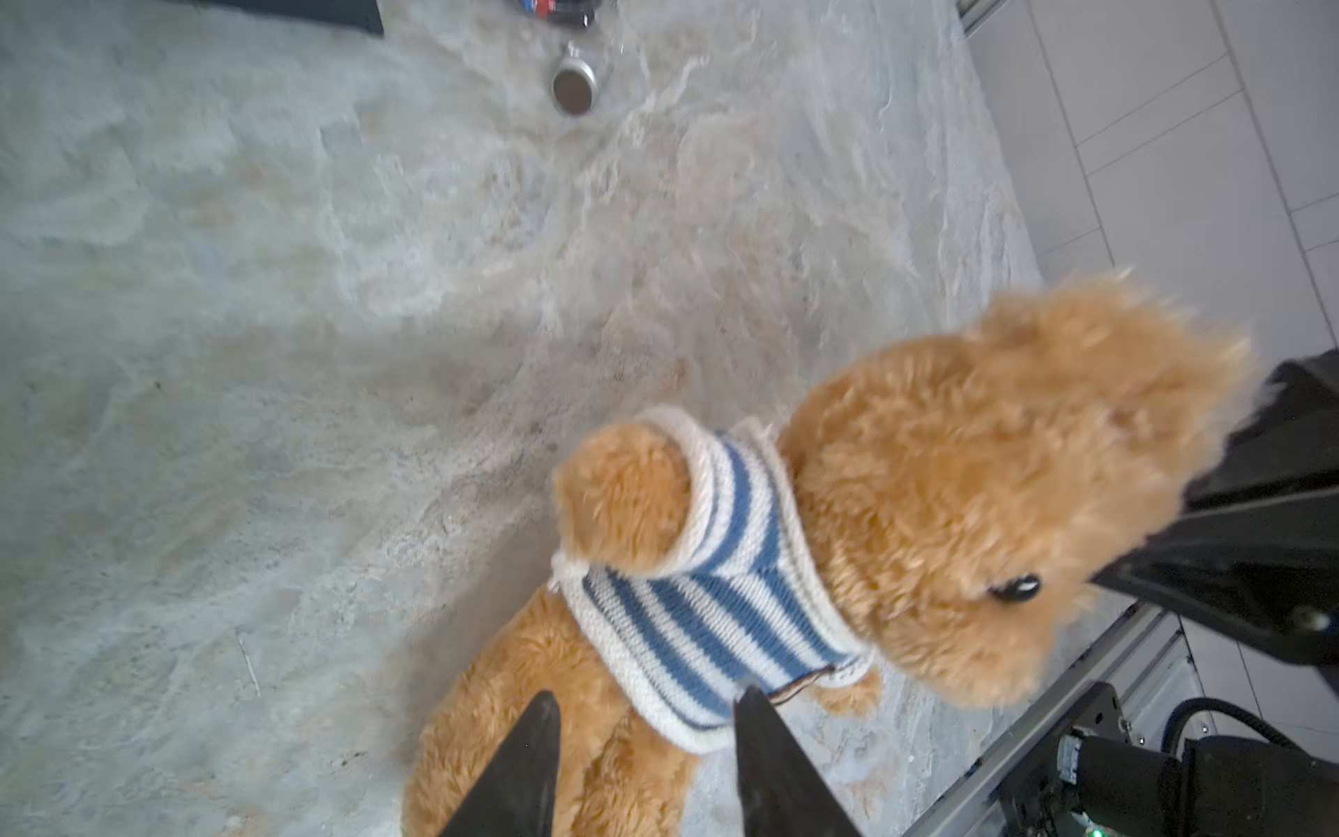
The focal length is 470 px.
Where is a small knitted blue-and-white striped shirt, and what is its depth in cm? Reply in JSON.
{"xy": [732, 620], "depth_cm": 15.8}
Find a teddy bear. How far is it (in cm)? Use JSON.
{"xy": [909, 530], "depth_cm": 14.3}
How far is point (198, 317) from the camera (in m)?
0.194
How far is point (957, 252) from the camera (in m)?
0.489
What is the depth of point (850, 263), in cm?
40.2
